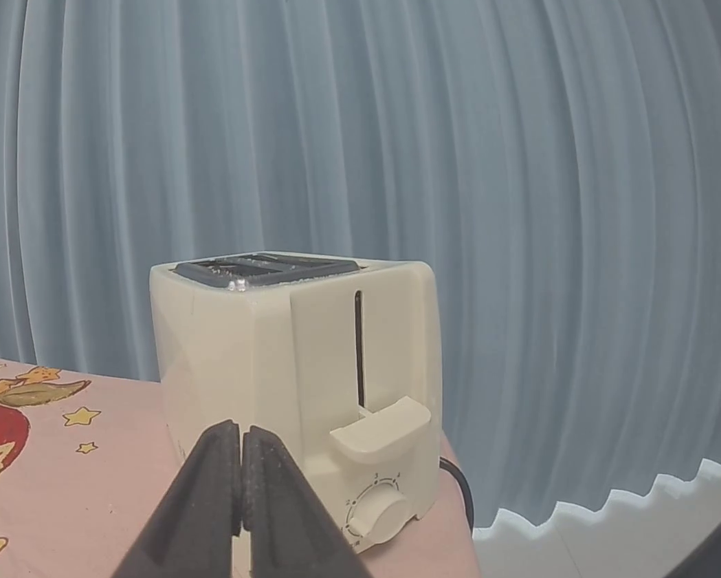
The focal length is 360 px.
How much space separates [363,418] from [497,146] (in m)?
0.826

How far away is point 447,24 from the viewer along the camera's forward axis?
766 mm

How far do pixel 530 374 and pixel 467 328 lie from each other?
221 millimetres

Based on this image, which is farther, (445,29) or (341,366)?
(445,29)

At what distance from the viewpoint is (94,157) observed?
800 mm

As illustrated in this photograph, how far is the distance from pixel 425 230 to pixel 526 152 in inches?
12.30

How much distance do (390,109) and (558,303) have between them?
2.062 feet

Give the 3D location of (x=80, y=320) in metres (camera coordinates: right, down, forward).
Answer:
(-0.818, 0.120, 0.850)

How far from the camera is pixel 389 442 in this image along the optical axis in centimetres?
15.2

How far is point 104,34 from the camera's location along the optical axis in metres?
0.723

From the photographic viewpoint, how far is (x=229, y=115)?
779 mm

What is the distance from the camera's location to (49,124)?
0.751 m

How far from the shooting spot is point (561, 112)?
0.808 meters

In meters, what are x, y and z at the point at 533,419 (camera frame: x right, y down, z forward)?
(0.484, 0.353, 0.968)

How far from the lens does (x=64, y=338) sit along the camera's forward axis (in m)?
0.879

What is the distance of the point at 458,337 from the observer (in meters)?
0.921

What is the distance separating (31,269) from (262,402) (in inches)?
46.17

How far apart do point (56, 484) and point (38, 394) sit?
7.69 inches

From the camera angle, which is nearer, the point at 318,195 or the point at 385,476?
the point at 385,476

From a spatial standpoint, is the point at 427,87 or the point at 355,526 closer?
the point at 355,526

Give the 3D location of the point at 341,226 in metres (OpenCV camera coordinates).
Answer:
(-0.040, -0.142, 0.821)
